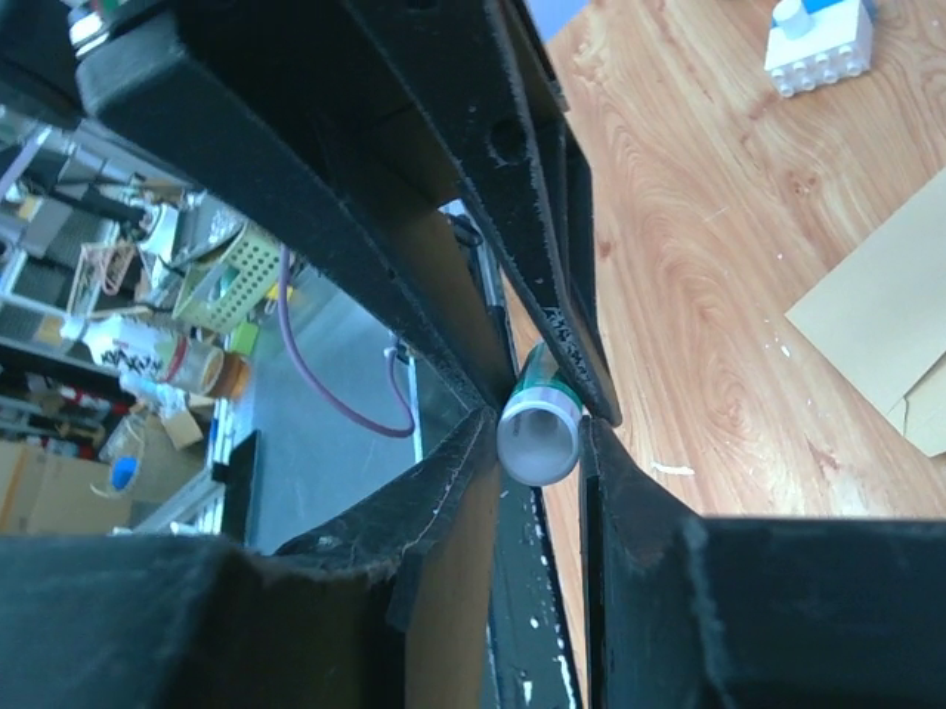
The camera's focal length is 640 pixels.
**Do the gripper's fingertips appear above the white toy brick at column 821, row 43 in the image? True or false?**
false

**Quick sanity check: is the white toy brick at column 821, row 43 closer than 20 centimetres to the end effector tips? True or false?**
false

